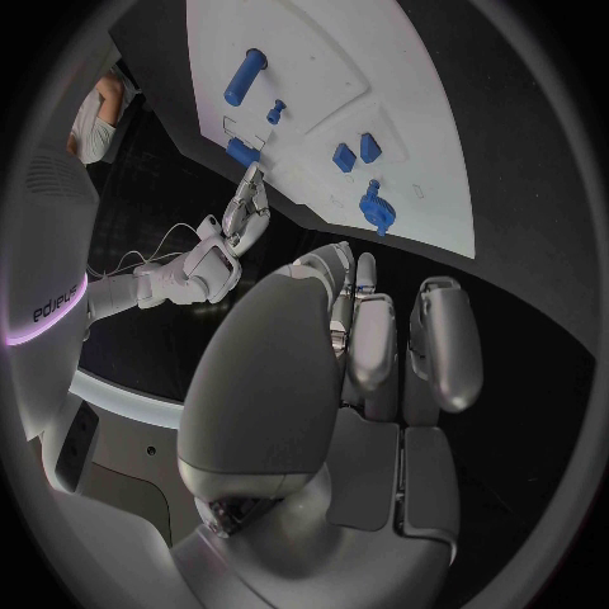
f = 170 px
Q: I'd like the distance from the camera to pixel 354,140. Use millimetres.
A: 145 mm
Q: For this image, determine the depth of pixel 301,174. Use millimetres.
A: 277 mm
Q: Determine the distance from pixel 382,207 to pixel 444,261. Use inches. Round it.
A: 6 in
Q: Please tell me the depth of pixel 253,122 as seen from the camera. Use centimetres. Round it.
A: 18 cm
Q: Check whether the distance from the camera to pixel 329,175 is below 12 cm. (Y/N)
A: N
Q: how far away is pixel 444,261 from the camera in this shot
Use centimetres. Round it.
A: 27 cm
